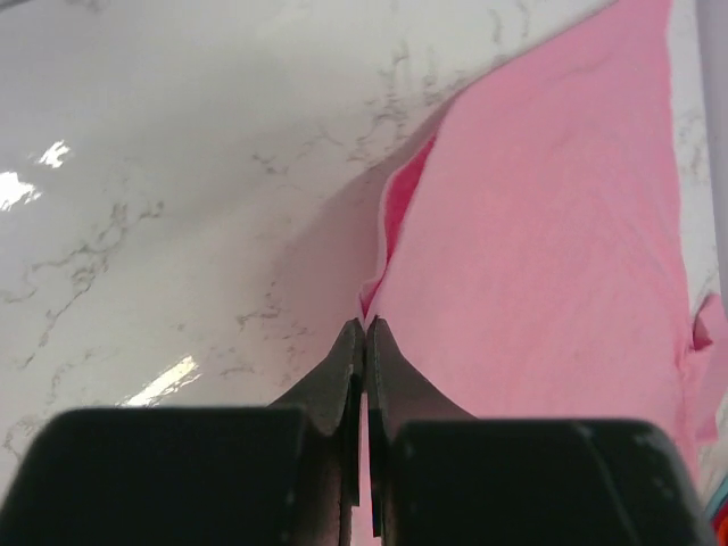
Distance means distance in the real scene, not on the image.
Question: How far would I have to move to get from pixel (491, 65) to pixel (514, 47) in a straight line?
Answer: roughly 0.027 meters

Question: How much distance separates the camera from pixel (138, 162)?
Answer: Pixel (138, 162) sits about 0.198 meters away.

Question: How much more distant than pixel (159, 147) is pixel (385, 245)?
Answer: The gap is 0.074 meters.

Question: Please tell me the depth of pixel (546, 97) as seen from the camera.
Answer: Depth: 0.333 meters.

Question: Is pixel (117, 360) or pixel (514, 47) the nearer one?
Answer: Going with pixel (117, 360).

